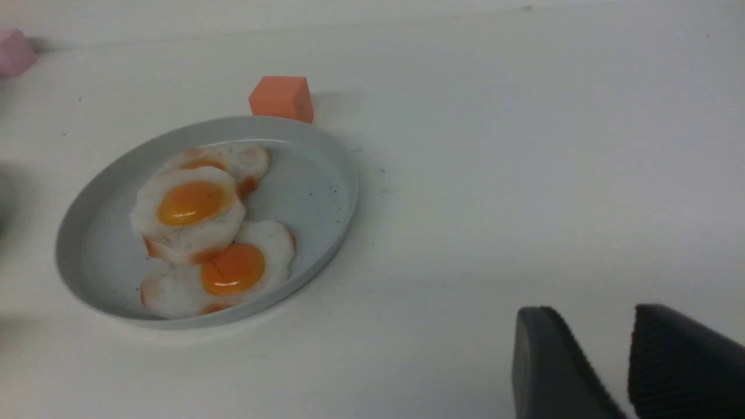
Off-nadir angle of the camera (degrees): 47
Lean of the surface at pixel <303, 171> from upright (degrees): 89
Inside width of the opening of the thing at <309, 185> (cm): 17
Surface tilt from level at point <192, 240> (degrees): 5
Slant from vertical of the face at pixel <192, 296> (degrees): 85
